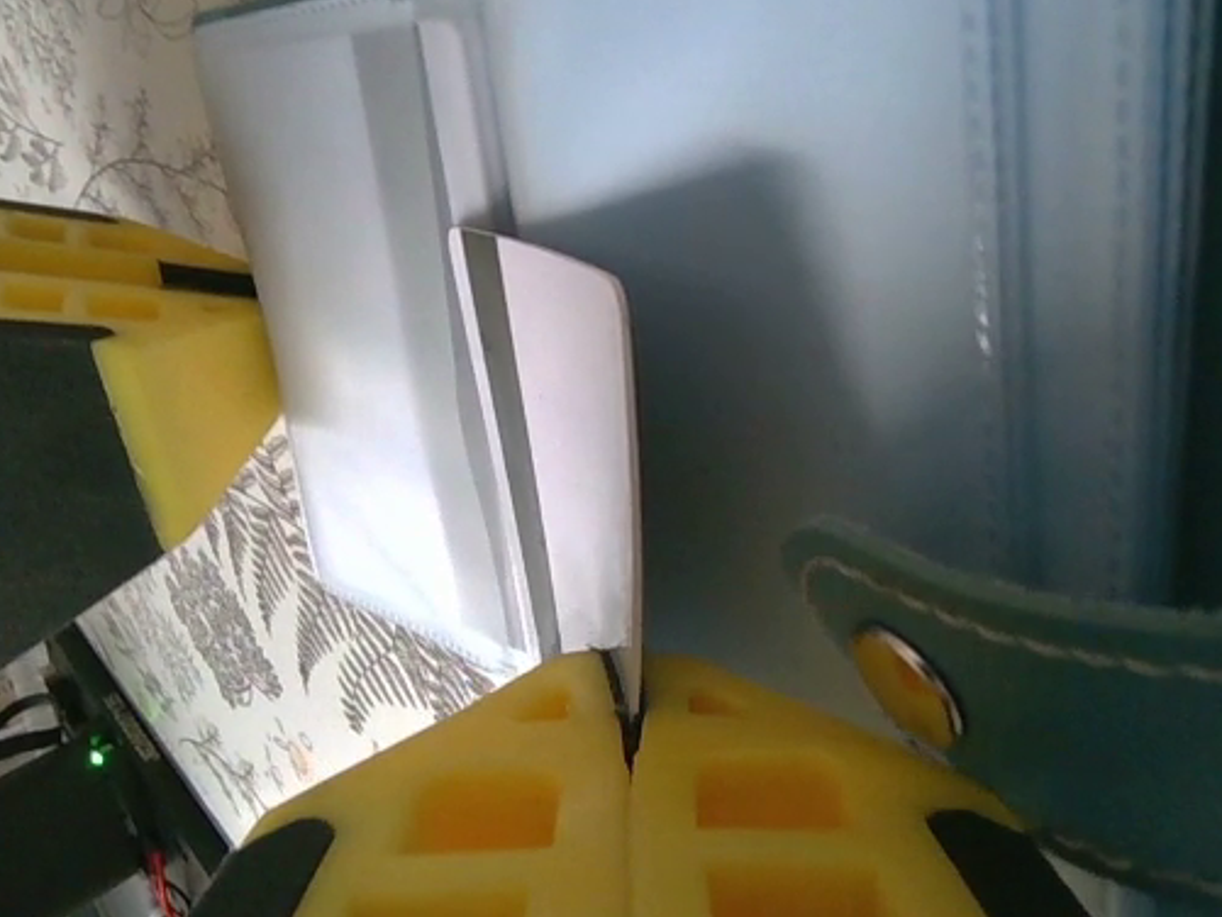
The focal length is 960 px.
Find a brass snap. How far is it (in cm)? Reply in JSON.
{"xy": [903, 679], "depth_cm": 7.3}
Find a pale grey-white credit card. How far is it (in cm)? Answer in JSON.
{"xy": [564, 464], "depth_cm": 10.1}
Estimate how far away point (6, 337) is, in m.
0.12
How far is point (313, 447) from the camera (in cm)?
15.5
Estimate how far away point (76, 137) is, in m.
0.23
